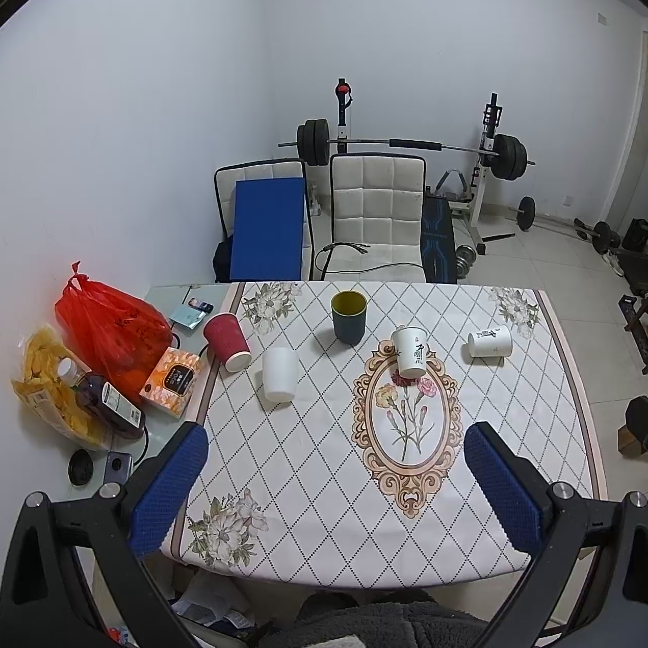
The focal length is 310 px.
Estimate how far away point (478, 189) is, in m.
1.917
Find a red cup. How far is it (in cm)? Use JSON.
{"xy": [223, 331], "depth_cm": 62.4}
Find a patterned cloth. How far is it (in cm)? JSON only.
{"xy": [305, 492], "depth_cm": 48.7}
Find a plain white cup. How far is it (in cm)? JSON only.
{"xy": [279, 359], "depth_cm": 58.7}
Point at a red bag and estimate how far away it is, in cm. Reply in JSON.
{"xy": [121, 336], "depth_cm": 55.2}
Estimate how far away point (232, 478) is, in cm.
50.4
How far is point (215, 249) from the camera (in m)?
1.277
